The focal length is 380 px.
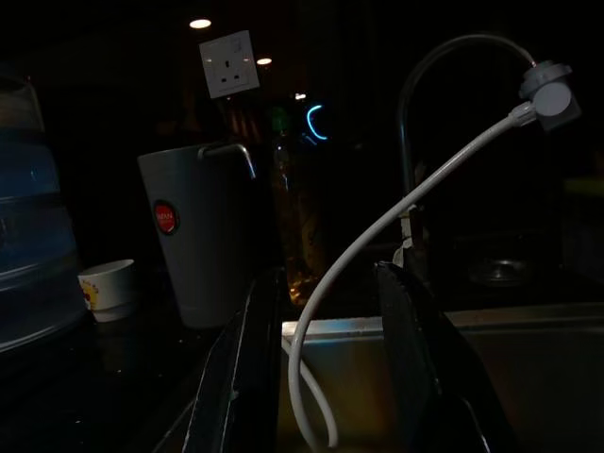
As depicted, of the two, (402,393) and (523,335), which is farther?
(523,335)

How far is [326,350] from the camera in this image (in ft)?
1.60

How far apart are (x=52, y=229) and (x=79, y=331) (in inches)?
6.67

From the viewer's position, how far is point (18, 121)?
0.60 metres

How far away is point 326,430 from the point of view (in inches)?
16.39

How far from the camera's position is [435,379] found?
6.7 centimetres

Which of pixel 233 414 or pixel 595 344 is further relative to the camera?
pixel 595 344

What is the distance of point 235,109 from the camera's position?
60.3 centimetres

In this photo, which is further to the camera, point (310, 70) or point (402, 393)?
point (310, 70)

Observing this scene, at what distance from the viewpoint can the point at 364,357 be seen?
0.48m

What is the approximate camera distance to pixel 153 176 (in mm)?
486

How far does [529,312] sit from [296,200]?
1.035 ft

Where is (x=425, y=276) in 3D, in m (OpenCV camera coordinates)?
(0.161, 0.079, 0.500)

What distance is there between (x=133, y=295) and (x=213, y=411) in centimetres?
62.9

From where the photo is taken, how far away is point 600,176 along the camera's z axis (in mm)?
446

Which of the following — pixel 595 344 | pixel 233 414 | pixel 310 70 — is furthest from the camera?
pixel 310 70

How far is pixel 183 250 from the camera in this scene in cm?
49.9

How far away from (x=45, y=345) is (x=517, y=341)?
0.65 meters

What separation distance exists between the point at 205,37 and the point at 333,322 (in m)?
0.47

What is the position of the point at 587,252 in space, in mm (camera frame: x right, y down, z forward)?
(349, 44, 463)

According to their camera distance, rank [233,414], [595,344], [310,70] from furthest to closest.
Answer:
[310,70] > [595,344] > [233,414]

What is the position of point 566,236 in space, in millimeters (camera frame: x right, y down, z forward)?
(342, 25, 489)

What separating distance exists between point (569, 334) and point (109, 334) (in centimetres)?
60.5
